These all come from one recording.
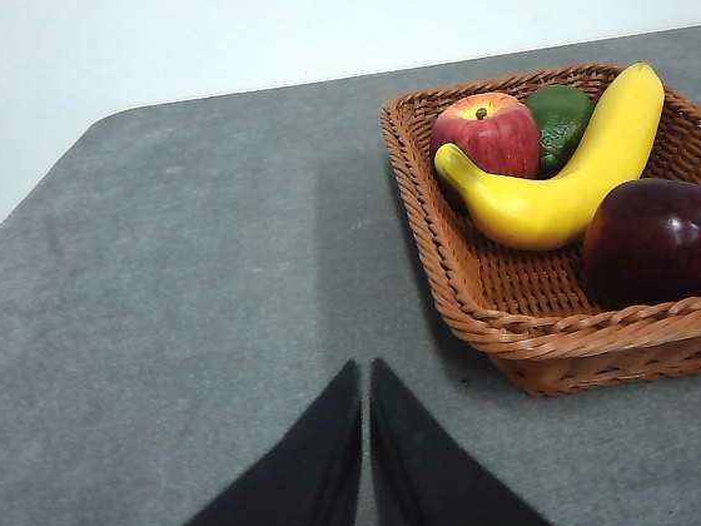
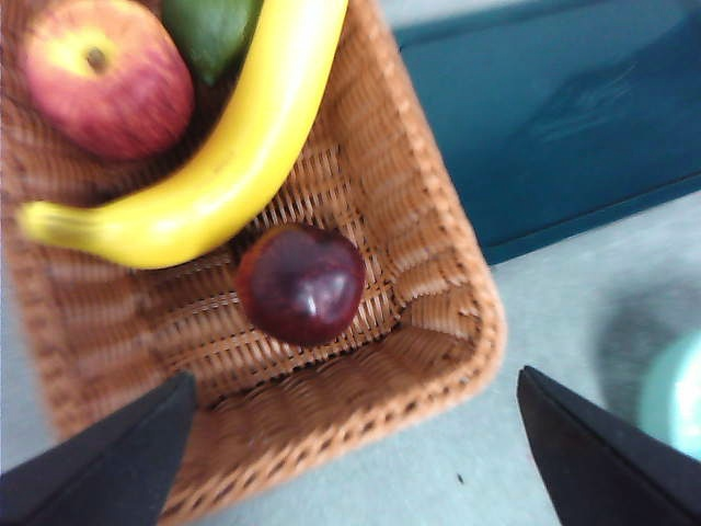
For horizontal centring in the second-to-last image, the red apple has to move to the left.
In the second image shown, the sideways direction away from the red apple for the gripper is right.
